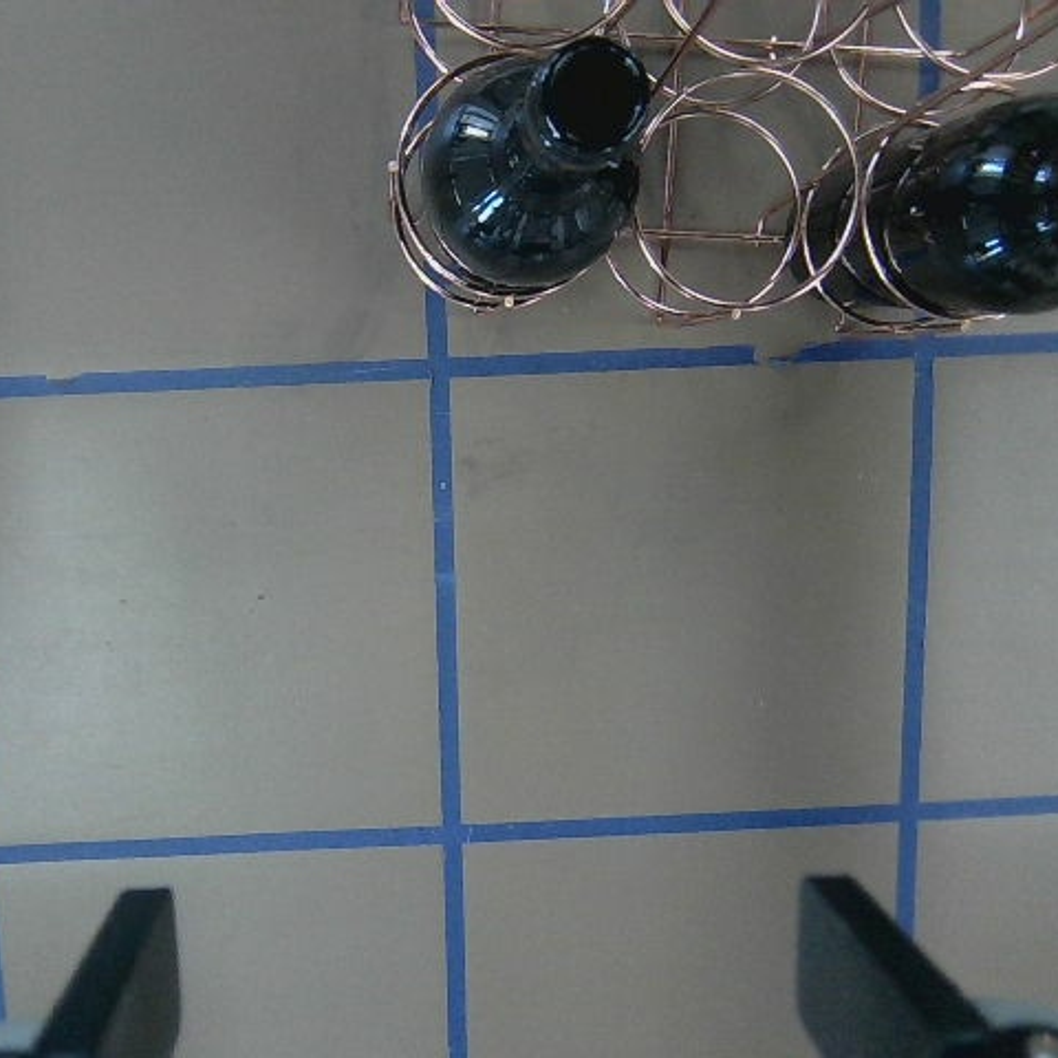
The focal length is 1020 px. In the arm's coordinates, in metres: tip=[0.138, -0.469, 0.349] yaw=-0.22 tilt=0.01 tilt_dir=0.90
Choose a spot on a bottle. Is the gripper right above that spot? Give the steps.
Bottle: at (490, 188)
Spot straight below the gripper: (428, 585)
Offset right in the picture ≈ 0.018 m
Offset up in the picture ≈ 0.149 m
Picture right, in the arm's axes = (cos(yaw), sin(yaw)) = (cos(-0.22), sin(-0.22)) = (0.976, -0.218)
Picture up, in the arm's axes = (-sin(yaw), cos(yaw)) = (0.218, 0.976)
Move = offset right × picture right + offset up × picture up = 0.018 × (0.976, -0.218) + 0.149 × (0.218, 0.976) = (0.050, 0.141) m
Target = tip + move = (0.138, -0.469) + (0.050, 0.141) = (0.188, -0.328) m
Distance to move = √(0.050² + 0.141²) = 0.150 m
Lined up (within 0.02 m)? 0.150 ≥ 0.02, so no
